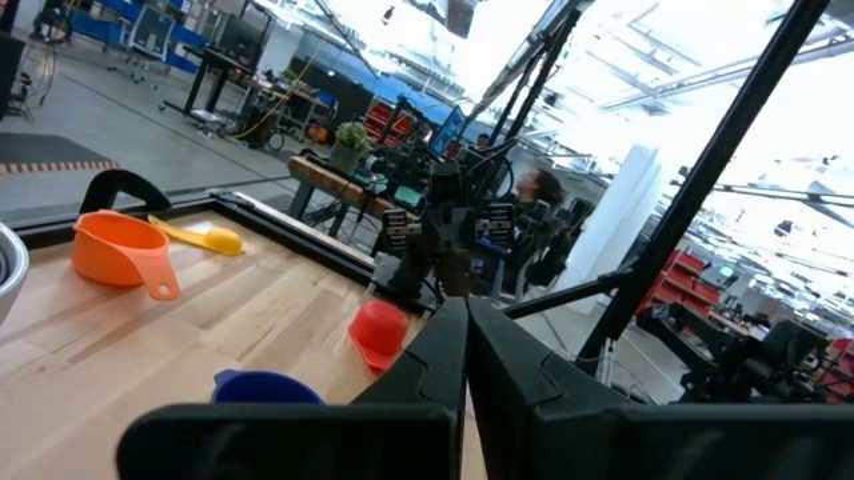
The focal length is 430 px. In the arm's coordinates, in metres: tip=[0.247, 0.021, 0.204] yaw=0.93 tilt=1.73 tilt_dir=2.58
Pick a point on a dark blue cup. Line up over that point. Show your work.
Dark blue cup: at (256, 386)
Where the gripper would land: below the image
Error right in the image ≈ -0.071 m
Error up in the image ≈ 0.179 m
Image right, in the arm's axes = (cos(yaw), sin(yaw)) = (cos(0.93), sin(0.93)) = (0.598, 0.802)
Image up, in the arm's axes = (-sin(yaw), cos(yaw)) = (-0.802, 0.598)
Move = error right · image right + error up · image up = -0.071 · (0.598, 0.802) + 0.179 · (-0.802, 0.598) = (-0.186, 0.050) m
Goal = tip + move = (0.247, 0.021) + (-0.186, 0.050) = (0.061, 0.071) m
Length of the move = √((-0.186)² + 0.050²) = 0.193 m
Already lined up (within 0.02 m)? 0.193 ≥ 0.02, so no
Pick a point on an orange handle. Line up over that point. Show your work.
Orange handle: at (152, 260)
Where the gripper would land: below the image
Error right in the image ≈ -0.231 m
Error up in the image ≈ 0.300 m
Image right, in the arm's axes = (cos(yaw), sin(yaw)) = (cos(0.93), sin(0.93)) = (0.598, 0.802)
Image up, in the arm's axes = (-sin(yaw), cos(yaw)) = (-0.802, 0.598)
Move = error right · image right + error up · image up = -0.231 · (0.598, 0.802) + 0.300 · (-0.802, 0.598) = (-0.379, -0.006) m
Goal = tip + move = (0.247, 0.021) + (-0.379, -0.006) = (-0.132, 0.015) m
Length of the move = √((-0.379)² + (-0.006)²) = 0.379 m
Already lined up (within 0.02 m)? 0.379 ≥ 0.02, so no
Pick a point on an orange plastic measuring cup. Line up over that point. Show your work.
Orange plastic measuring cup: at (120, 248)
Where the gripper would land: below the image
Error right in the image ≈ -0.258 m
Error up in the image ≈ 0.290 m
Image right, in the arm's axes = (cos(yaw), sin(yaw)) = (cos(0.93), sin(0.93)) = (0.598, 0.802)
Image up, in the arm's axes = (-sin(yaw), cos(yaw)) = (-0.802, 0.598)
Move = error right · image right + error up · image up = -0.258 · (0.598, 0.802) + 0.290 · (-0.802, 0.598) = (-0.387, -0.033) m
Goal = tip + move = (0.247, 0.021) + (-0.387, -0.033) = (-0.140, -0.012) m
Length of the move = √((-0.387)² + (-0.033)²) = 0.388 m
Already lined up (within 0.02 m)? 0.388 ≥ 0.02, so no
